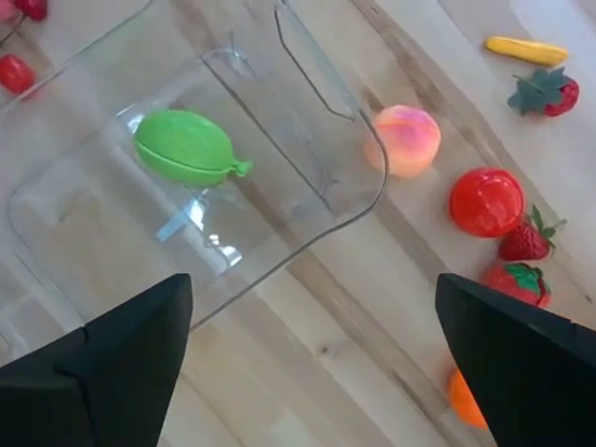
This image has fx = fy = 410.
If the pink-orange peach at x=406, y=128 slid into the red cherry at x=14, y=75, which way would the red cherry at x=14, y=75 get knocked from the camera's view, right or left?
left
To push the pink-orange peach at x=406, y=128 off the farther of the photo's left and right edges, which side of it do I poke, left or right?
right
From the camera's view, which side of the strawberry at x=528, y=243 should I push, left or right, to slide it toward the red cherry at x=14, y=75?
right
